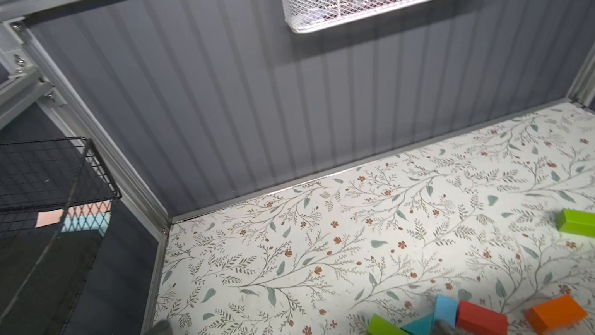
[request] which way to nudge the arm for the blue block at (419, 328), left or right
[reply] right
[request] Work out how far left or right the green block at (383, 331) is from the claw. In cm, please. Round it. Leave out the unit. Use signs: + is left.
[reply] -12
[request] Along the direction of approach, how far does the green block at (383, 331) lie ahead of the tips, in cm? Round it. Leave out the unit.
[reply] 19
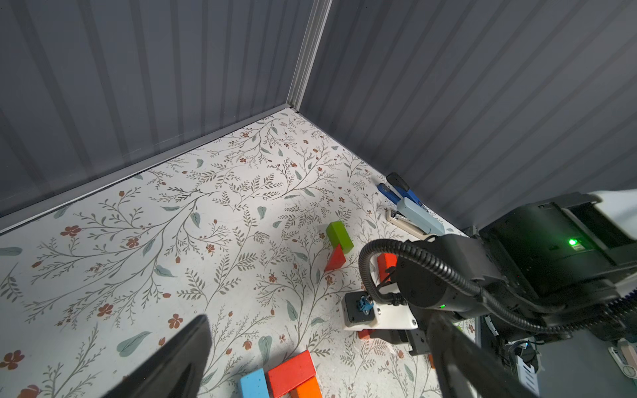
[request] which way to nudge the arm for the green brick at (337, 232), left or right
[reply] right
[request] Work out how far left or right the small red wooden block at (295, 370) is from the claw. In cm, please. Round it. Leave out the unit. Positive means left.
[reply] 3
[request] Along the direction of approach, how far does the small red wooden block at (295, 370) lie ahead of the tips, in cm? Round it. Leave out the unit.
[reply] 10
